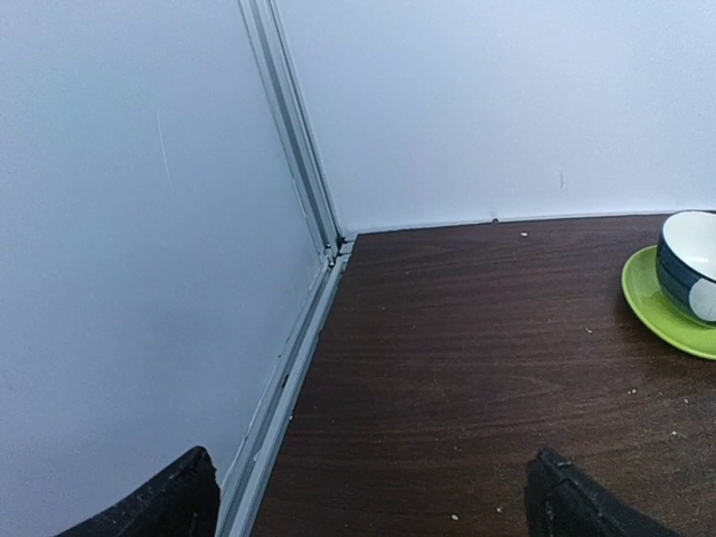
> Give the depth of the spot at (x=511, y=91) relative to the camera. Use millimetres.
Looks like 366 mm.
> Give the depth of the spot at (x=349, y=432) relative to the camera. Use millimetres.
Looks like 248 mm.
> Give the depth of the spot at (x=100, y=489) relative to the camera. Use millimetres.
Looks like 150 mm.
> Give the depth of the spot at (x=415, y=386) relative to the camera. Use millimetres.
Looks like 269 mm.
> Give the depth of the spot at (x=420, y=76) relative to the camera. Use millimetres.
Looks like 378 mm.
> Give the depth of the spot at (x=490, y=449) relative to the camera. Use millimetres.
Looks like 213 mm.
